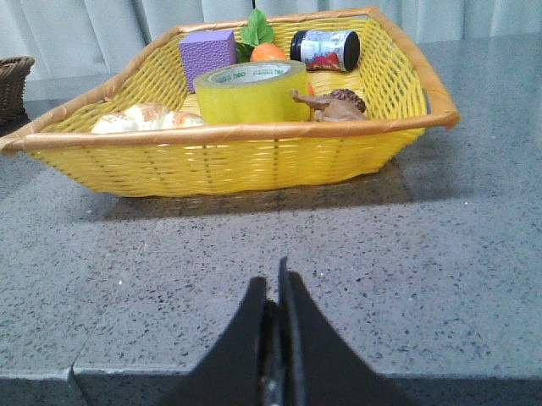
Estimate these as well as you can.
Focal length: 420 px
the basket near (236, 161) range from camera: 0.28 m
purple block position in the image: (208, 54)
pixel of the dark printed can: (326, 49)
